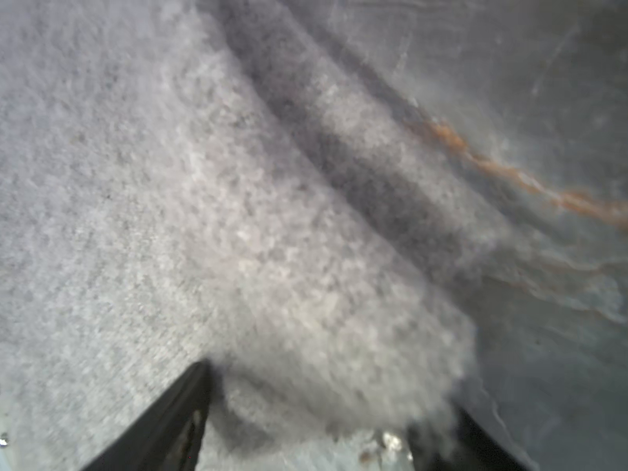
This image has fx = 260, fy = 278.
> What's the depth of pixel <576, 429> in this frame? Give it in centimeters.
Estimated at 8.3 cm.
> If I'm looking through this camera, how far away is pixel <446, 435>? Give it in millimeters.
It's about 69 mm away.
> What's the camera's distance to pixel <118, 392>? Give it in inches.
3.9 in from the camera.
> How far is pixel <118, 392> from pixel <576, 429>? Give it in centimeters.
My estimate is 15.4 cm.
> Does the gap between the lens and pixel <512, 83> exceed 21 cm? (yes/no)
no
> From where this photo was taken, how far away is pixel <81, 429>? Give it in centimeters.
Its depth is about 10.4 cm.
